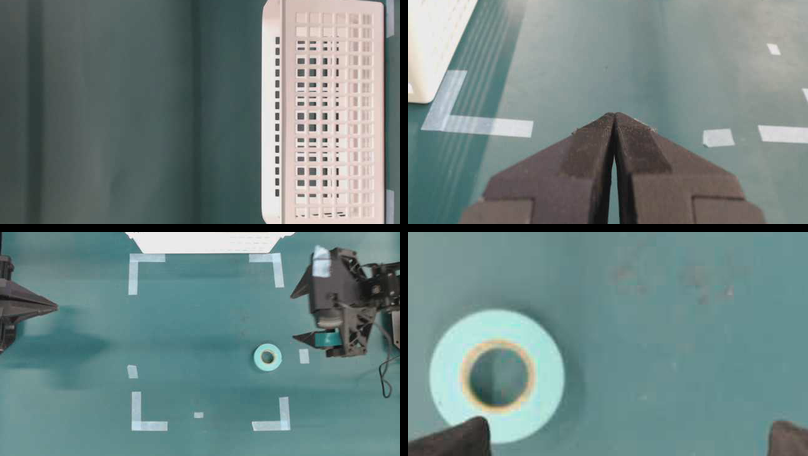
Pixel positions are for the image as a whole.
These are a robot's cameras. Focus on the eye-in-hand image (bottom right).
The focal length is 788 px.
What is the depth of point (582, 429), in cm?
32.9
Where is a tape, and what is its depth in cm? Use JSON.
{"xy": [495, 325], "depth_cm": 31.7}
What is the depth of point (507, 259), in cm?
33.0
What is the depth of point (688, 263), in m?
0.331
